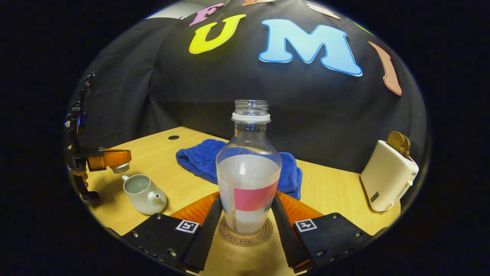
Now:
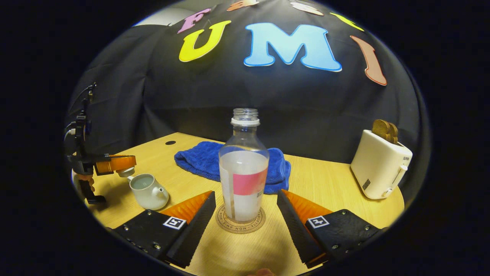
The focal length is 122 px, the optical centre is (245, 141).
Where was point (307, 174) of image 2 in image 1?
[318, 182]
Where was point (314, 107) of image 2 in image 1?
[331, 111]
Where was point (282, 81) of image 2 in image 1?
[299, 80]
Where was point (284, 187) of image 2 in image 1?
[296, 197]
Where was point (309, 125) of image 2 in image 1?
[324, 129]
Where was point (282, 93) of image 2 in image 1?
[298, 93]
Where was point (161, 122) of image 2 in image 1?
[166, 115]
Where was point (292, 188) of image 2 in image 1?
[303, 198]
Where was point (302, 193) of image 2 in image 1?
[312, 204]
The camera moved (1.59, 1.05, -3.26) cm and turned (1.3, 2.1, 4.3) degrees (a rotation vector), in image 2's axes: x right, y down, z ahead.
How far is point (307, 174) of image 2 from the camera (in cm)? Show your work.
Match in image 1: (318, 182)
Lens distortion: too large to triangulate
Depth by eye ≈ 30.5 cm
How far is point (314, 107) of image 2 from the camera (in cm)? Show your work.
Match in image 1: (331, 111)
Lens distortion: too large to triangulate
Depth by eye ≈ 34.0 cm
